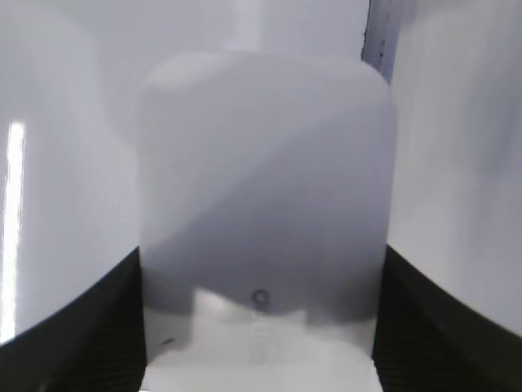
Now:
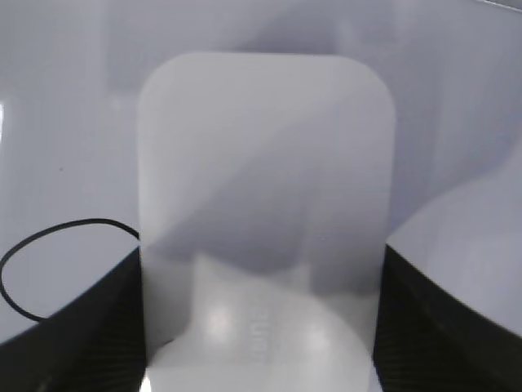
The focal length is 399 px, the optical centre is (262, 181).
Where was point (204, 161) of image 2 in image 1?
out of view
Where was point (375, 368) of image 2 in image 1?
on the gripper
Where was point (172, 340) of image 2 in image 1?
moved
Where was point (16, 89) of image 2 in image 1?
out of view
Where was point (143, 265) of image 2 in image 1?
on the gripper
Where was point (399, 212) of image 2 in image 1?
out of view
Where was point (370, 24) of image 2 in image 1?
out of view
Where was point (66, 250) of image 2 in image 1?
out of view
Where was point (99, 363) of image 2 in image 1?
on the gripper
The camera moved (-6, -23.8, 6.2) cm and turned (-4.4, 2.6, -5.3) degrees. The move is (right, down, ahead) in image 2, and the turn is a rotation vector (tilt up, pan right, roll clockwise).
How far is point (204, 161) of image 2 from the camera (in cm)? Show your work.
Same point in image 1: out of view, so can't triangulate
Estimated depth: about 9.9 cm
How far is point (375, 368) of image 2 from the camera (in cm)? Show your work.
Same point in image 1: it moves with the camera, so can't triangulate
Estimated depth: about 10.6 cm
